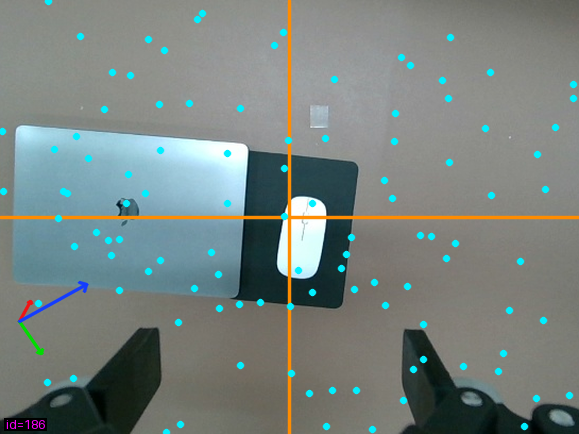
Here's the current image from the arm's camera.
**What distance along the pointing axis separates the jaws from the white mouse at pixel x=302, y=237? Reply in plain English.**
Depth-wise, along the approach, the white mouse at pixel x=302, y=237 lies in front of the fingers by 15.6 in.

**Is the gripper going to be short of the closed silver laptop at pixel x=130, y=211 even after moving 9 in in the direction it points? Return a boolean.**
True

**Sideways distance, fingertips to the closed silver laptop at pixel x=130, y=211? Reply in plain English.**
The sideways correction needed to align the end effector with the closed silver laptop at pixel x=130, y=211 is 8.9 in to the left.

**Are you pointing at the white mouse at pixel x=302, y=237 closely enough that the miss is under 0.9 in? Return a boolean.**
False

